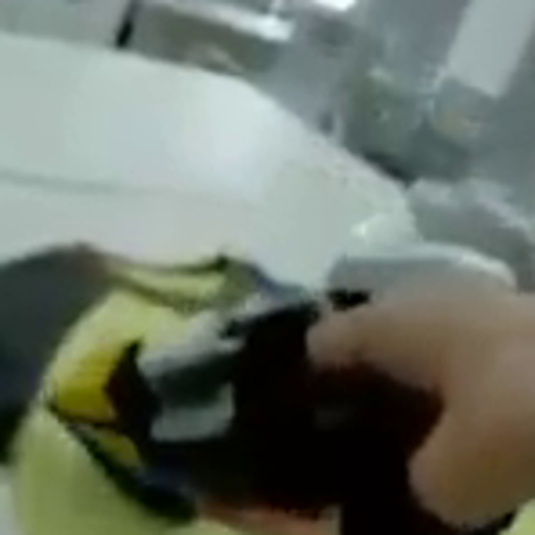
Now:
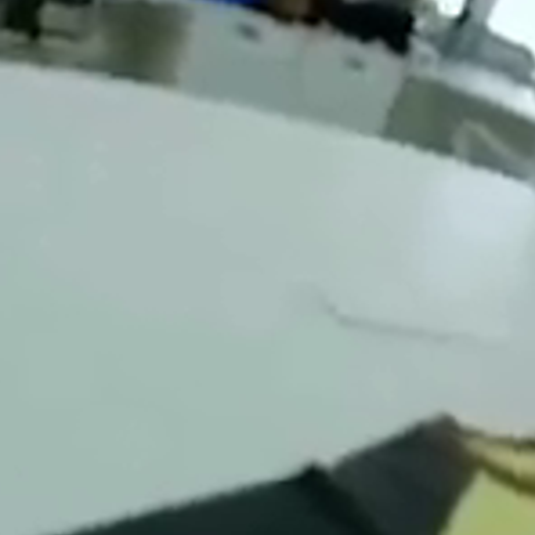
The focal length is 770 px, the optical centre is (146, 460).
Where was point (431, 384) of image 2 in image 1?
[77, 223]
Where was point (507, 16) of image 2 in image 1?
out of view
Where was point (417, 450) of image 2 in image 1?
[46, 271]
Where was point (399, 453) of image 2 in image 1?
[24, 274]
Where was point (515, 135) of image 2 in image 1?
[246, 51]
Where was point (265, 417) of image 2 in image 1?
out of view
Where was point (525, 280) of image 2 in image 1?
[213, 148]
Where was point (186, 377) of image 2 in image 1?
out of view
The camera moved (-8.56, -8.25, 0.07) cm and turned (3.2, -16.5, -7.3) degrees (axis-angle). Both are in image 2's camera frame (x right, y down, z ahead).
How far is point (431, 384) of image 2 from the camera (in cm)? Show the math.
Same point in image 1: (77, 223)
Lens distortion: too large to triangulate
Depth ≈ 55.5 cm
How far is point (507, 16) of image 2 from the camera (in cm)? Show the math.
Same point in image 1: out of view, so can't triangulate
Depth ≈ 596.5 cm
